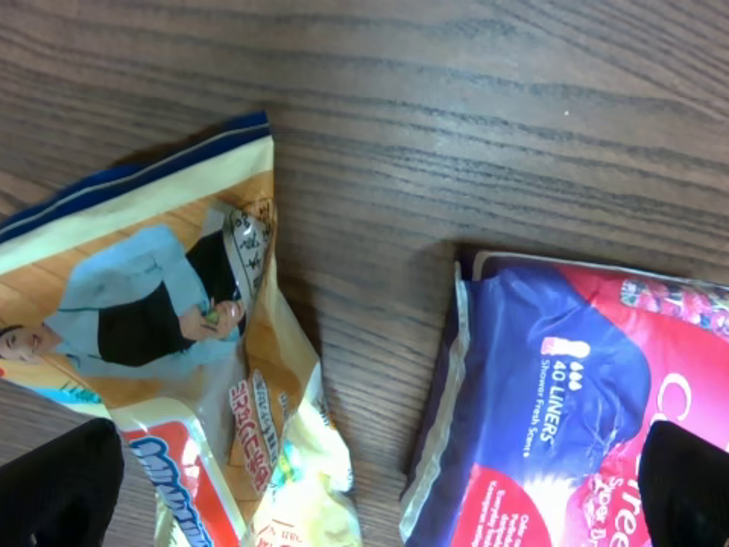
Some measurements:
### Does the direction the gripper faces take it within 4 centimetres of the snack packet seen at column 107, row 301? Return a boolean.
False

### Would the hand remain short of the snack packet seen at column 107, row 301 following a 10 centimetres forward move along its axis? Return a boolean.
False

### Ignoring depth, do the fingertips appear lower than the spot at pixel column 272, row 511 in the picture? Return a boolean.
False

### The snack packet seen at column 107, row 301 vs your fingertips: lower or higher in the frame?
Higher

